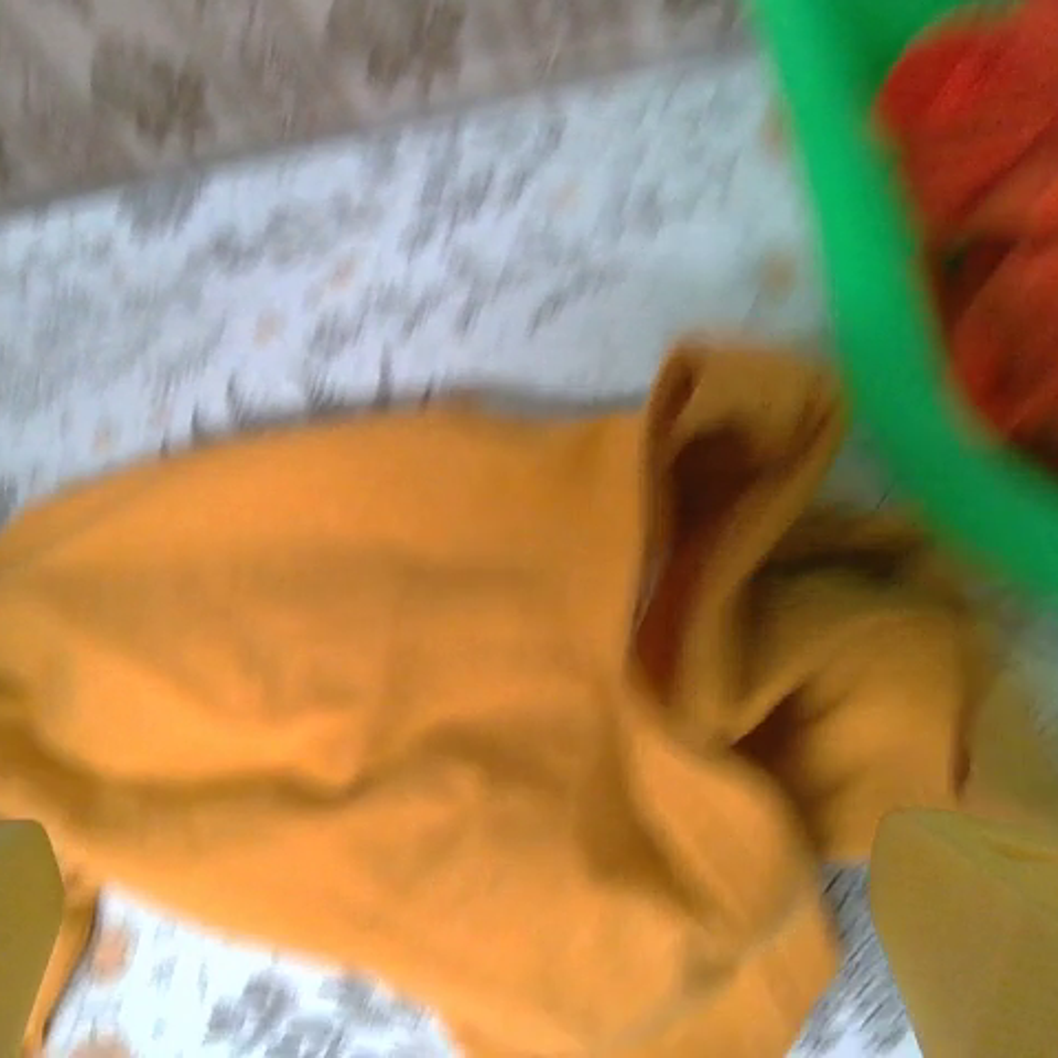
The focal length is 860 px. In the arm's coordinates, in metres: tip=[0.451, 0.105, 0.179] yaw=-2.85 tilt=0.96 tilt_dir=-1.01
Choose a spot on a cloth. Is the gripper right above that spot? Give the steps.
Cloth: pixel (499, 715)
Spot straight below the gripper: (648, 909)
Error right in the picture: about -0.036 m
Error up in the picture: about 0.050 m
Picture right, in the arm's axes = (cos(yaw), sin(yaw)) = (cos(-2.85), sin(-2.85)) = (-0.958, -0.287)
Picture up, in the arm's axes = (-sin(yaw), cos(yaw)) = (0.287, -0.958)
Move = error right * picture right + error up * picture up = -0.036 * (-0.958, -0.287) + 0.050 * (0.287, -0.958) = (0.049, -0.038) m
Goal = tip + move = (0.451, 0.105) + (0.049, -0.038) = (0.500, 0.067) m
Distance to move = sqrt(0.049^2 + (-0.038)^2) = 0.062 m
Lined up (within 0.02 m)? 0.062 >= 0.02, so no
